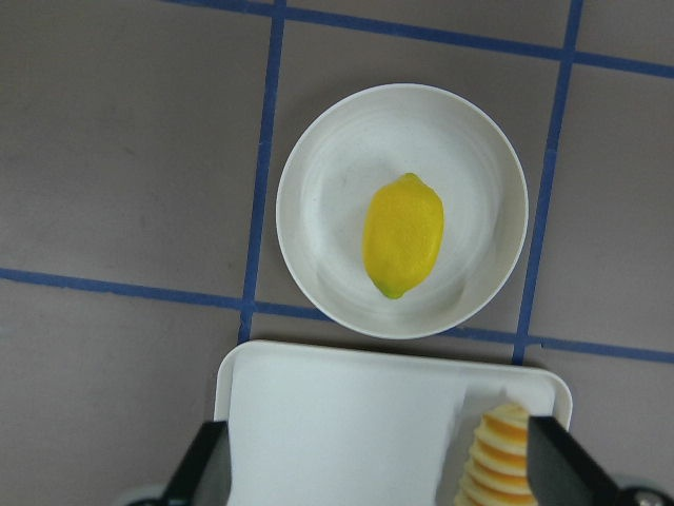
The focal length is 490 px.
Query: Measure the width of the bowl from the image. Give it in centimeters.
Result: Roughly 19.8 centimeters.
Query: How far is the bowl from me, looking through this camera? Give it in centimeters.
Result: Roughly 39.5 centimeters.
